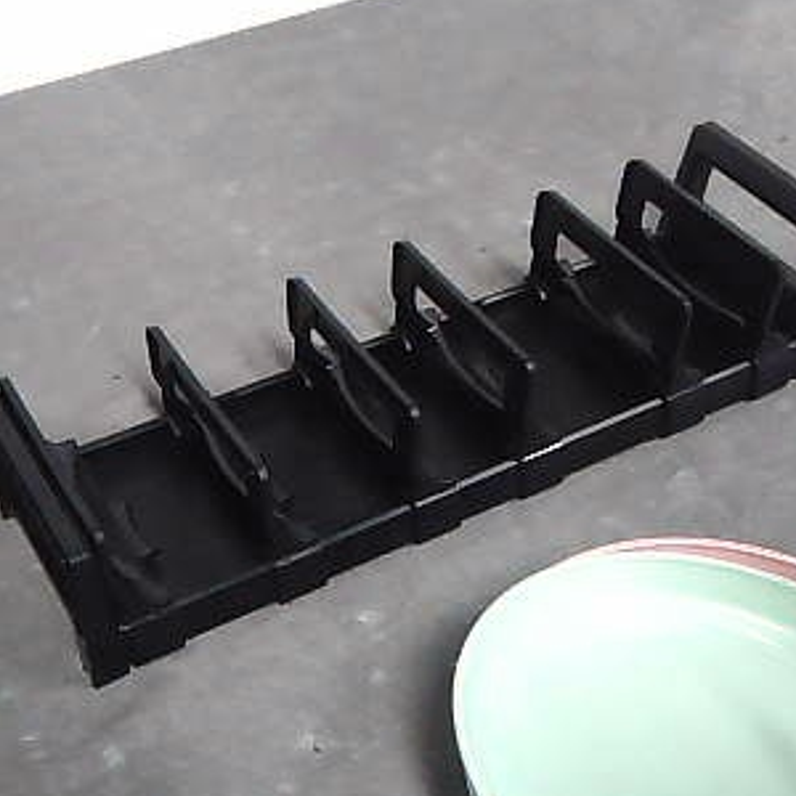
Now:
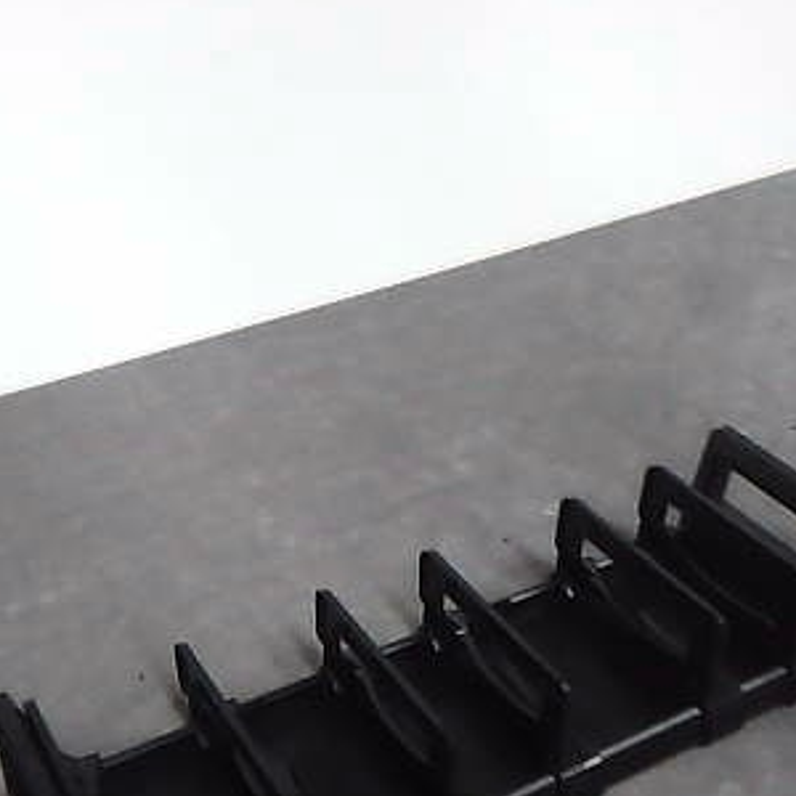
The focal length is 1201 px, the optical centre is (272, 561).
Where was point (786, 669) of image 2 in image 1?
[749, 364]
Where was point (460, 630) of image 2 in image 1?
[431, 327]
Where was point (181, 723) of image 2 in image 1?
[155, 415]
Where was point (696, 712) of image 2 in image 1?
[658, 402]
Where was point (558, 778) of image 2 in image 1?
[520, 462]
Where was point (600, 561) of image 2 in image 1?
[576, 263]
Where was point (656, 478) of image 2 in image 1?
[636, 173]
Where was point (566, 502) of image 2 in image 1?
[543, 196]
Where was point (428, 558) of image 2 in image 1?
[401, 249]
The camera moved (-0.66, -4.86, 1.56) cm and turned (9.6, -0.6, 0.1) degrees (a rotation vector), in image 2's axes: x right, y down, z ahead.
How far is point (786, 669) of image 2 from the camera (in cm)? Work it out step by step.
Match in image 1: (749, 364)
Lens distortion: small
Without the rotation = (749, 364) rotated by (-9.6, 0.6, -0.1) degrees = (757, 566)
Shift in y = 566 - 669 = -103 px
Pixels from centre = 566 - 561 = 5 px
Depth = (focal length · move down - pixels from centre · move ahead) / shift = (1201 · (-4.86) - 5 · 1.56) / (-103) = (-5836.86 - 7.8) / (-103) = -5844.66 / (-103) = 56.7 cm
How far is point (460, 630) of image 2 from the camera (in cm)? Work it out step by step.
Match in image 1: (431, 327)
Lens distortion: small
Without the rotation = (431, 327) rotated by (-9.6, 0.6, -0.1) degrees = (441, 531)
Shift in y = 531 - 630 = -99 px
Pixels from centre = 531 - 561 = -30 px
Depth = (focal length · move down - pixels from centre · move ahead) / shift = (1201 · (-4.86) - (-30) · 1.56) / (-99) = (-5836.86 - (-46.8)) / (-99) = -5790.06 / (-99) = 58.5 cm
